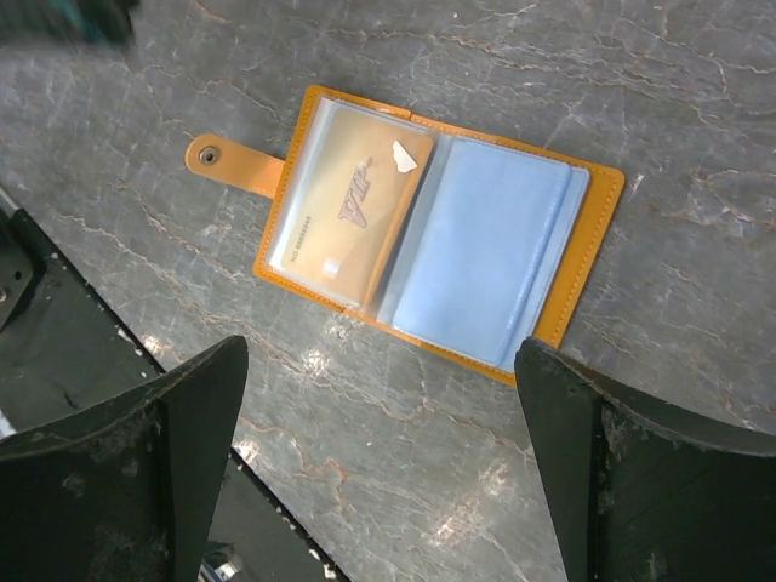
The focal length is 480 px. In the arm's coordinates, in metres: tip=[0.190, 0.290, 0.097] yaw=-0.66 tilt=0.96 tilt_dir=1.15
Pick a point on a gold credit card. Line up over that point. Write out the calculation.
Gold credit card: at (359, 187)
Going straight down, the gripper lands at: (432, 335)
Error right in the image ≈ -0.034 m
Error up in the image ≈ 0.072 m
Image right, in the arm's axes = (cos(yaw), sin(yaw)) = (cos(-0.66), sin(-0.66)) = (0.790, -0.613)
Image up, in the arm's axes = (-sin(yaw), cos(yaw)) = (0.613, 0.790)
Move = error right × image right + error up × image up = -0.034 × (0.790, -0.613) + 0.072 × (0.613, 0.790) = (0.017, 0.078) m
Goal = tip + move = (0.190, 0.290) + (0.017, 0.078) = (0.207, 0.368) m
Length of the move = √(0.017² + 0.078²) = 0.080 m
Already lined up (within 0.02 m)? 0.080 ≥ 0.02, so no
